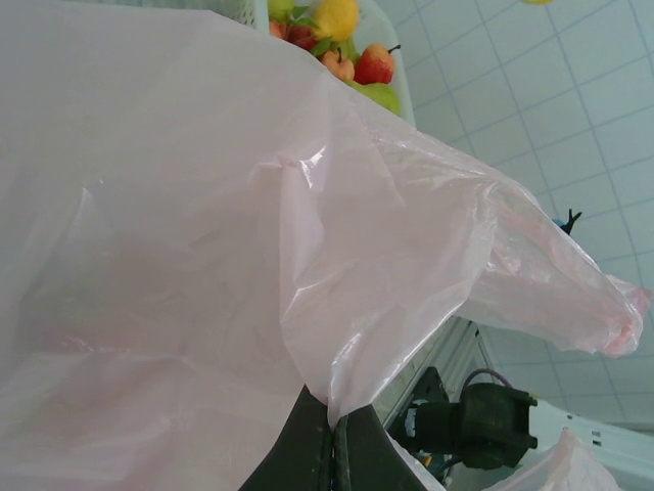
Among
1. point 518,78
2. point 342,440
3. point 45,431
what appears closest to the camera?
point 342,440

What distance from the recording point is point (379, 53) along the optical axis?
0.517 m

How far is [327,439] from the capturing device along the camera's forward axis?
0.064 metres

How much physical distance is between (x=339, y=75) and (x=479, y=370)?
57.9 centimetres

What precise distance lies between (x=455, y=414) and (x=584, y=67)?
51.4 cm

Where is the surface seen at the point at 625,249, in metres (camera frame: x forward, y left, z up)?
(0.613, -0.464, -0.002)

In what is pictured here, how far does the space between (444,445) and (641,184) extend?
467 mm

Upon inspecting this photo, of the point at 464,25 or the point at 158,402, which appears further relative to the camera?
the point at 464,25

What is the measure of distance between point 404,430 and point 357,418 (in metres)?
0.501

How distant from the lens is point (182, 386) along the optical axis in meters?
0.262

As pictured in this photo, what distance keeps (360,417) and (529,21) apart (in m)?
0.693

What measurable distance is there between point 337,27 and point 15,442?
482mm

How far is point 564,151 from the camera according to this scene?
2.012ft

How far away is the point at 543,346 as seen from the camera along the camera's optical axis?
0.742 meters

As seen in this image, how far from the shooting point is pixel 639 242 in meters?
0.601

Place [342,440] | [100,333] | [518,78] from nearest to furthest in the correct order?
[342,440], [100,333], [518,78]

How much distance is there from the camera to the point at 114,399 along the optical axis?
25.2cm

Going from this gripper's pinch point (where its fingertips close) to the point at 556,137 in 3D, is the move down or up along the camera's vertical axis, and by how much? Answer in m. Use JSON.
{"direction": "up", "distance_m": 0.202}

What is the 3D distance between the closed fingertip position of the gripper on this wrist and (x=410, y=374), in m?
0.510

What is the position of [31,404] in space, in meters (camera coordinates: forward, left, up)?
(0.229, 0.170, -0.091)

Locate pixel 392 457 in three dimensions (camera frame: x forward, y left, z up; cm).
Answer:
(5.7, -1.0, -3.0)

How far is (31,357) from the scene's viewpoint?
0.237 metres

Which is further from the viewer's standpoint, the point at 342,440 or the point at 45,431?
the point at 45,431

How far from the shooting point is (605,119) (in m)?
0.573

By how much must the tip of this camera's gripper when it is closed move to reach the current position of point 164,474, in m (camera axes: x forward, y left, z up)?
(0.146, 0.100, -0.105)

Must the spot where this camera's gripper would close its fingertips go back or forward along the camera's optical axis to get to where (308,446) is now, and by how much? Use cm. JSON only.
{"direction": "back", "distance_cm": 3.6}
